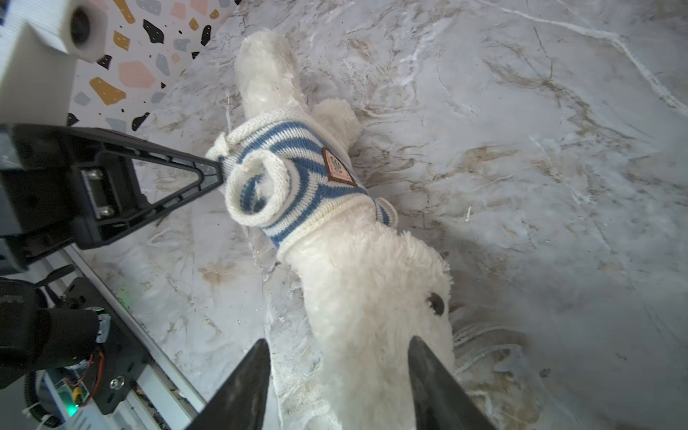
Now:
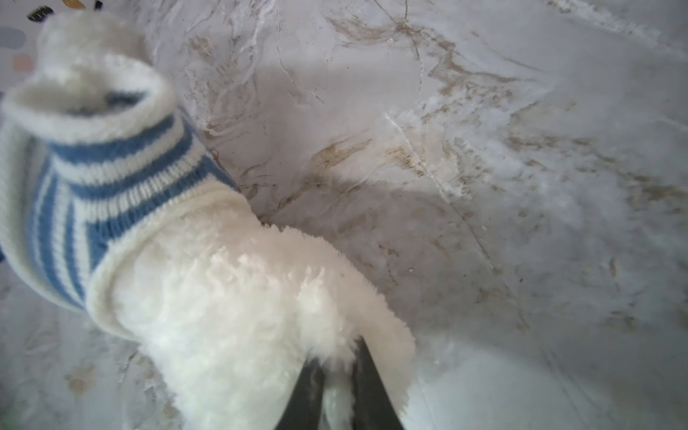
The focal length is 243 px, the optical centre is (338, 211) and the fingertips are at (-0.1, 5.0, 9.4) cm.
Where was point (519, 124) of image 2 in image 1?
[634, 166]
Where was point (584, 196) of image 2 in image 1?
[678, 219]
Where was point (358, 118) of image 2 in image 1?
[507, 133]
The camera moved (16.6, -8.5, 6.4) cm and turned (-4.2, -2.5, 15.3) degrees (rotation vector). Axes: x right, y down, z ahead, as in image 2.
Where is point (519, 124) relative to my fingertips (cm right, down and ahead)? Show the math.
Match in image 1: (634, 166)
Lens distortion: small
Corrected for the turn = (634, 166) rotated by (4.2, 2.5, -15.3) degrees = (644, 59)
Shift in x = 644 - 519 = 125 px
Pixels from centre = 644 - 338 = 306 px
Depth = (focal length * move right - pixels from centre * move ahead) / shift = (243 * 16.6 - 306 * 6.4) / 125 = (4033.8 - 1958.4) / 125 = 2075.4 / 125 = 16.6 cm
Right of the camera ≈ 12.4 cm
Down from the camera ≈ -5.6 cm
Offset = (right, down, depth) - fingertips = (12.4, -5.6, 16.6) - (-0.1, 5.0, 9.4) = (12.5, -10.6, 7.2) cm
Between the fingers? no
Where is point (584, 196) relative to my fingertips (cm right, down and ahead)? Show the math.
Match in image 1: (678, 219)
Lens distortion: small
Corrected for the turn = (678, 219) rotated by (4.2, 2.5, -15.3) degrees = (703, 102)
Shift in x = 703 - 584 = 119 px
Pixels from centre = 703 - 338 = 365 px
Depth = (focal length * move right - pixels from centre * move ahead) / shift = (243 * 16.6 - 365 * 6.4) / 119 = (4033.8 - 2336) / 119 = 1697.8 / 119 = 14.3 cm
Right of the camera = (x - centre x) * depth / focal length = (584 - 338) * 14.3 / 243 = 14.5 cm
Down from the camera = (y - centre y) * depth / focal length = (196 - 211) * 14.3 / 243 = -0.9 cm
Offset = (right, down, depth) - fingertips = (14.5, -0.9, 14.3) - (-0.1, 5.0, 9.4) = (14.6, -5.9, 4.9) cm
Between the fingers? no
